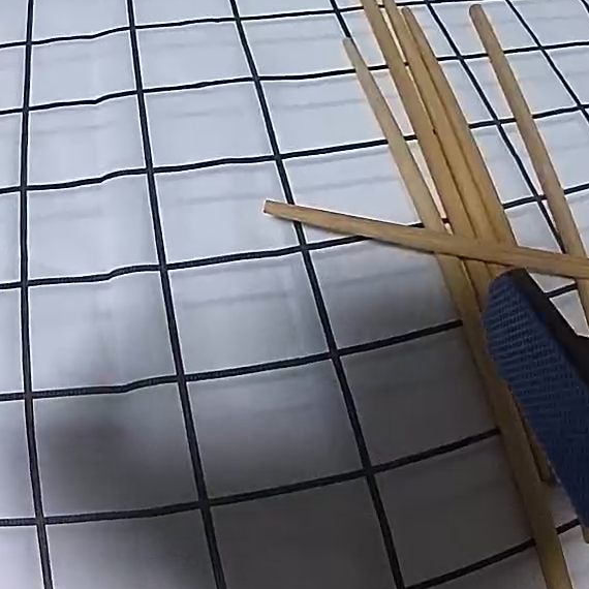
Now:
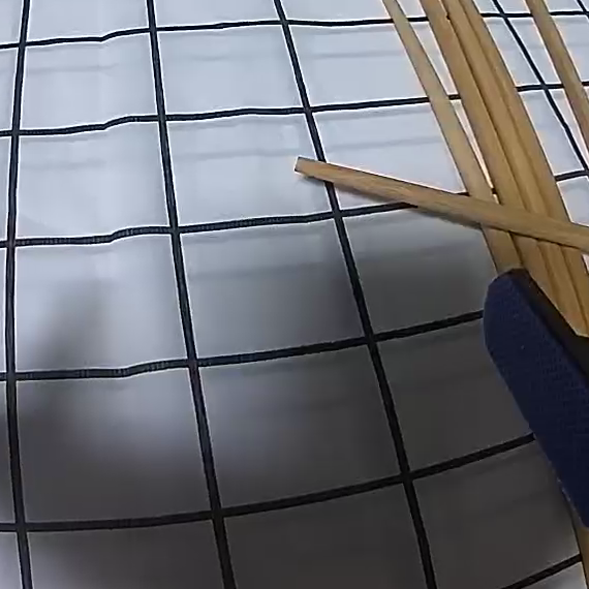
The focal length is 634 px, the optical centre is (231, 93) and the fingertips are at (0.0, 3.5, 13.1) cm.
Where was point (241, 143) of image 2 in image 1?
[219, 189]
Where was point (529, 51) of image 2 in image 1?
[483, 89]
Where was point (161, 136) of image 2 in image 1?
[150, 187]
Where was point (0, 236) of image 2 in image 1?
[14, 278]
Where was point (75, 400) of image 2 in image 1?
[81, 412]
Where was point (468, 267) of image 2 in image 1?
[422, 288]
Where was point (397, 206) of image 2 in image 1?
[357, 239]
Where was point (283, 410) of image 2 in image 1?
[261, 415]
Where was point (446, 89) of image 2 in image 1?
[403, 131]
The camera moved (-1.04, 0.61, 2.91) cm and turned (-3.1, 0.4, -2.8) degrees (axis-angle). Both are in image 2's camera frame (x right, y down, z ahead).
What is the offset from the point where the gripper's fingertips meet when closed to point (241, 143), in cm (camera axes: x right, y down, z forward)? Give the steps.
Same point in image 1: (219, 189)
Lens distortion: small
Without the rotation = (219, 189) rotated by (3.1, -0.4, 2.8) degrees = (211, 153)
Parallax in x = 211 − 241 = -30 px
Pixels from centre = 211 − 231 = -20 px
Depth = (focal length × move right − pixels from centre × move ahead) / parallax = (634 × (-1.04) − (-20) × 2.91) / (-30) = (-659.36 − (-58.2)) / (-30) = -601.16 / (-30) = 20.0 cm
Right of the camera = (x − centre x) × depth / focal length = (241 − 231) × 20.0 / 634 = 0.3 cm
Down from the camera = (y − centre y) × depth / focal length = (143 − 93) × 20.0 / 634 = 1.6 cm
From the fingertips = (right, down, depth) − fingertips = (0.3, 1.6, 20.0) − (0.0, 3.5, 13.1) = (0.3, -1.9, 6.9) cm
Between the fingers? no
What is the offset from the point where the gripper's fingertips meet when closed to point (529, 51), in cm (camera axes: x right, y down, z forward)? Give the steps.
Same point in image 1: (483, 89)
Lens distortion: too large to triangulate
Depth by eye ≈ 23.2 cm
Right of the camera ≈ 11.9 cm
Down from the camera ≈ -1.7 cm
From the fingertips = (right, down, depth) − fingertips = (11.9, -1.7, 23.2) − (0.0, 3.5, 13.1) = (11.9, -5.2, 10.1) cm
Between the fingers? no
